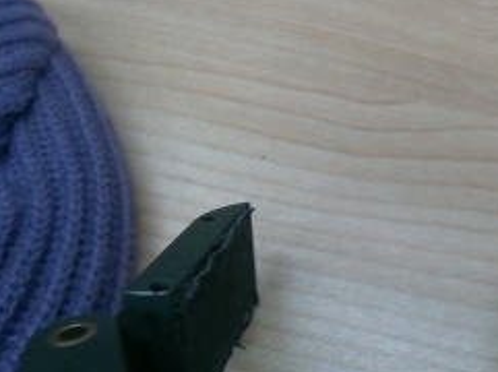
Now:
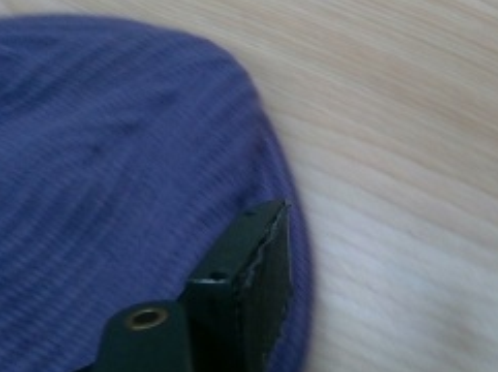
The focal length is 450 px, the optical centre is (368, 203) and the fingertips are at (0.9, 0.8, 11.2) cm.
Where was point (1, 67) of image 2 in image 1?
out of view
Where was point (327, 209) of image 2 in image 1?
[157, 148]
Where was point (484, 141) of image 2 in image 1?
[344, 50]
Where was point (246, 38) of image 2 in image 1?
out of view
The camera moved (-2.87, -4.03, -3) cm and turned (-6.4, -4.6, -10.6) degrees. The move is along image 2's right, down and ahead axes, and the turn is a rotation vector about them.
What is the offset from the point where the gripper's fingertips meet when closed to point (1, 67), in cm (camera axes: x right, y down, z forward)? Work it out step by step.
Same point in image 1: out of view, so can't triangulate
Depth ≈ 16.2 cm
Right of the camera ≈ -13.4 cm
Down from the camera ≈ -5.0 cm
From the fingertips = (right, down, depth) − fingertips = (-13.4, -5.0, 16.2) − (0.9, 0.8, 11.2) = (-14.3, -5.8, 5.0) cm
Between the fingers? no
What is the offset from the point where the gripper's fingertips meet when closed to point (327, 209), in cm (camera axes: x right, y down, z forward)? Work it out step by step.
Same point in image 1: (157, 148)
Lens distortion: small
With the camera's turn undone = (157, 148) rotated by (6.4, 4.6, 10.6) degrees = (213, 64)
Parallax in y = 64 − 209 = -145 px
Pixels from centre = 64 − 203 = -139 px
Depth = (focal length × move down − pixels from centre × move ahead) / parallax = (450 × (-4.03) − (-139) × (-3)) / (-145) = (-1813.5 − 417) / (-145) = -2230.5 / (-145) = 15.4 cm
Right of the camera = (x − centre x) × depth / focal length = (327 − 368) × 15.4 / 450 = -1.4 cm
Down from the camera = (y − centre y) × depth / focal length = (209 − 203) × 15.4 / 450 = 0.2 cm
From the fingertips = (right, down, depth) − fingertips = (-1.4, 0.2, 15.4) − (0.9, 0.8, 11.2) = (-2.3, -0.6, 4.2) cm
Between the fingers? no
